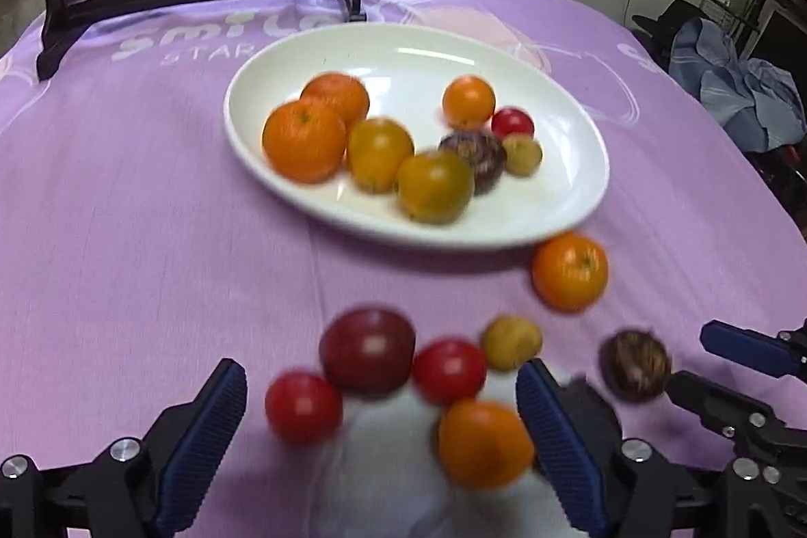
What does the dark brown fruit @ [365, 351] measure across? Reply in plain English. The width across the dark brown fruit @ [365, 351] works out to 3.6 cm.
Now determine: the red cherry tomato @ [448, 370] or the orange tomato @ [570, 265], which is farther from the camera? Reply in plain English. Between the red cherry tomato @ [448, 370] and the orange tomato @ [570, 265], the greater distance from the camera belongs to the orange tomato.
